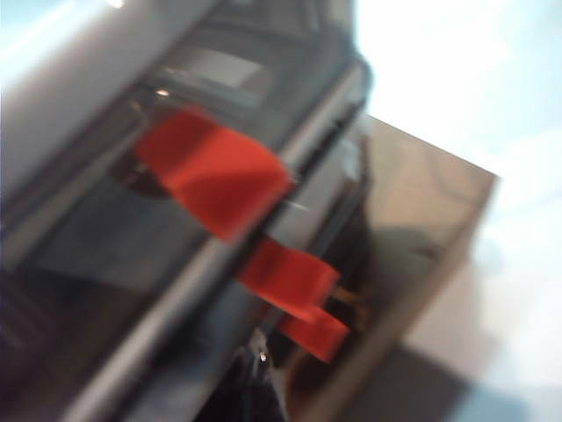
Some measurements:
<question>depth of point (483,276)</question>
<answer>26 centimeters</answer>
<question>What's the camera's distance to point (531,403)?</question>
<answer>22 centimeters</answer>
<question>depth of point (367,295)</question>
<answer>19 centimeters</answer>
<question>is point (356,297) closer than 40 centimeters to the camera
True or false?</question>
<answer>true</answer>
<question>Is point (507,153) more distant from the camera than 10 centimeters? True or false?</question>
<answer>true</answer>
